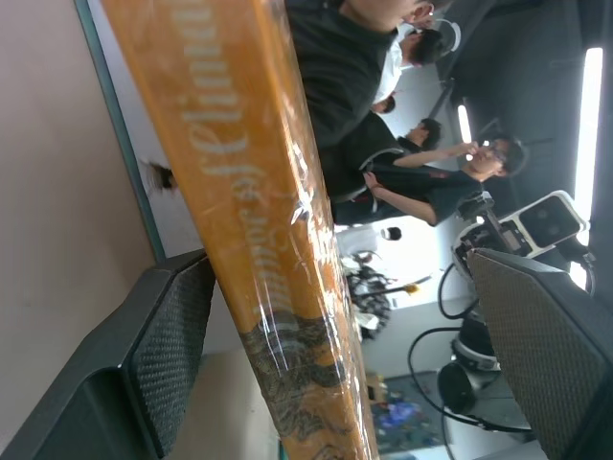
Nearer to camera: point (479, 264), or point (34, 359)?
point (34, 359)

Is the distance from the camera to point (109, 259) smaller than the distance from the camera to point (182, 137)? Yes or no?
no

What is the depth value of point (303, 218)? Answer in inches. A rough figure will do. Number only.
3

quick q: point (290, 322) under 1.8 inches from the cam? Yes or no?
no

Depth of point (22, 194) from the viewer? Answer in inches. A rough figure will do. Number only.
3

